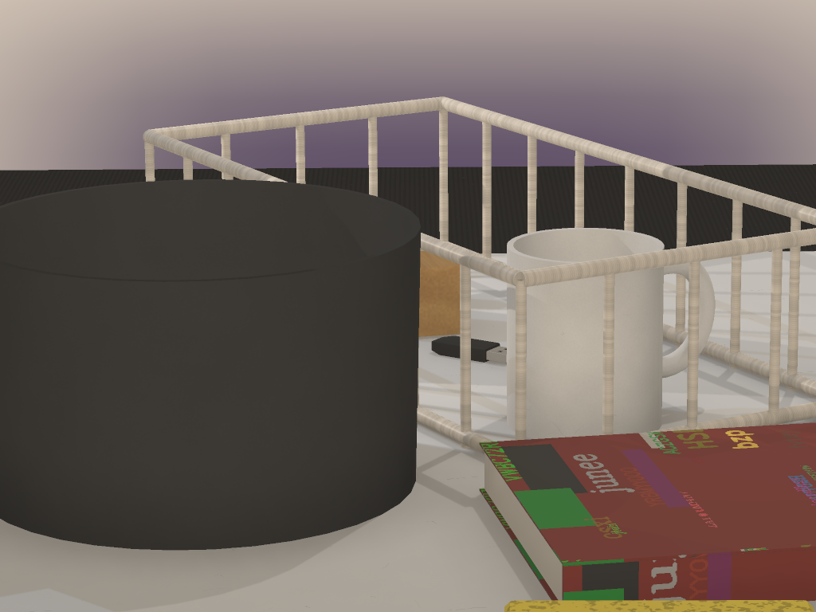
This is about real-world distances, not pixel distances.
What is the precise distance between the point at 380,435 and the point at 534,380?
0.435 ft

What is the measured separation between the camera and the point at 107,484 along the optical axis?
1.283m

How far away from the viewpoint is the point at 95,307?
126.3 cm

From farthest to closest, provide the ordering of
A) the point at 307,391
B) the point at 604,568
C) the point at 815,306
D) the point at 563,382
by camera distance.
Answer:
the point at 815,306 > the point at 563,382 > the point at 307,391 > the point at 604,568

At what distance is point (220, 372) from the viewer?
126.7 cm

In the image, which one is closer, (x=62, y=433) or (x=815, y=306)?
(x=62, y=433)

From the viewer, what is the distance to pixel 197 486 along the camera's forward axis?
1279mm

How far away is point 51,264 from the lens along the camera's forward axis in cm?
142.4

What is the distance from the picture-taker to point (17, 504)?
51.73 inches

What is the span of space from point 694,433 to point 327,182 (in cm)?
459.4

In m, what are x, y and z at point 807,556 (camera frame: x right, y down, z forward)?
(0.156, 0.098, 1.215)

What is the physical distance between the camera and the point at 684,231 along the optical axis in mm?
1577

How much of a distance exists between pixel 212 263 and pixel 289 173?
458.5 cm

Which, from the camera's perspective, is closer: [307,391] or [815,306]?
[307,391]

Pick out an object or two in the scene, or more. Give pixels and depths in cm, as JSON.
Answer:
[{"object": "pot", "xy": [206, 362], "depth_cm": 126.4}]

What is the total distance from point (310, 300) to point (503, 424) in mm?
213

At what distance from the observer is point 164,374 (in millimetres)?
1265

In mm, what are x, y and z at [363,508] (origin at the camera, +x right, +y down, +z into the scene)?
(-19, 86, 1318)
